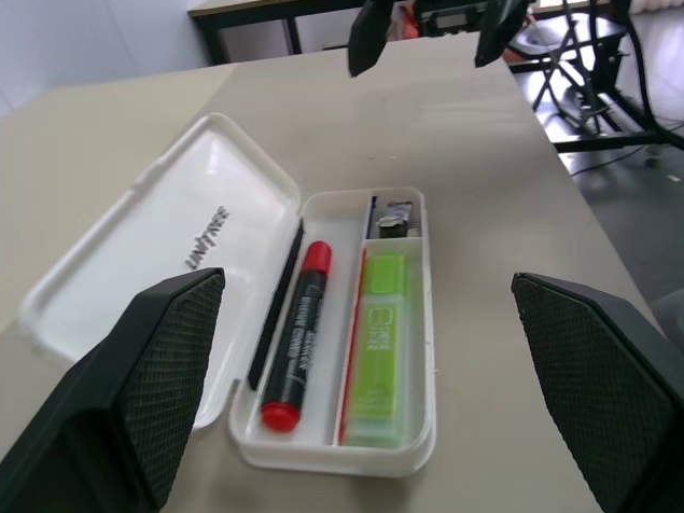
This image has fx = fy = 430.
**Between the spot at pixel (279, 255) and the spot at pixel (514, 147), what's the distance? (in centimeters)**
Approx. 22.4 centimeters.

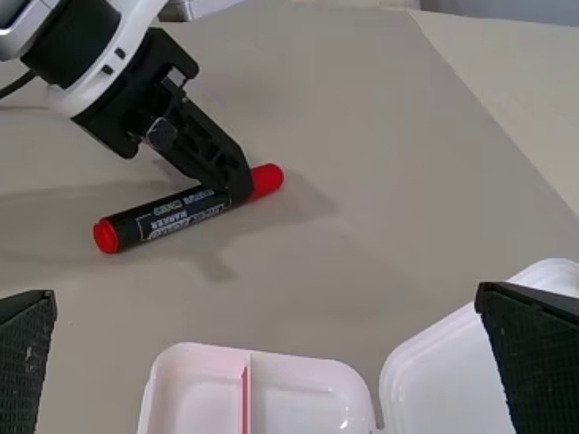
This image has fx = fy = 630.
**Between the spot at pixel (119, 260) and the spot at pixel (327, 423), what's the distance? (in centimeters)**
Approx. 13.6 centimeters.

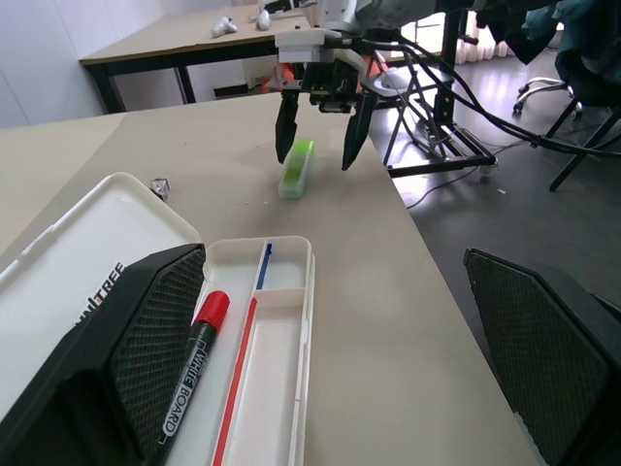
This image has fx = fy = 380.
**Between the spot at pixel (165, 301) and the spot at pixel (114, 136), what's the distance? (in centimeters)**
Approx. 62.6 centimeters.

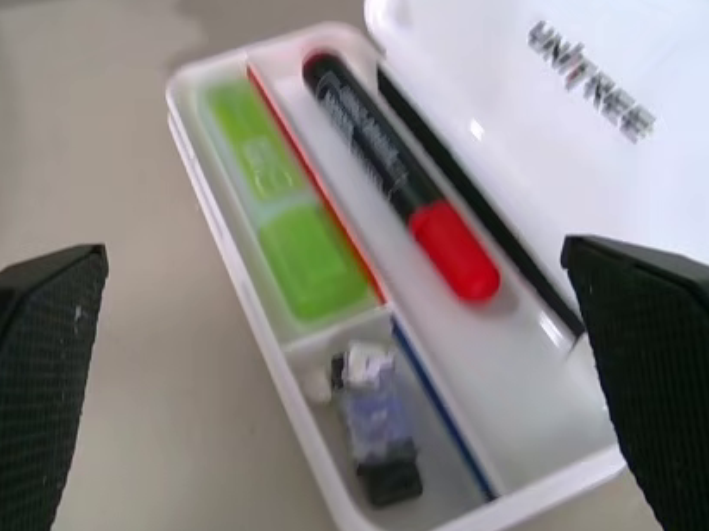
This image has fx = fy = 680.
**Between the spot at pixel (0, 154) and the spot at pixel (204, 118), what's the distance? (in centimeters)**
Approx. 9.4 centimeters.

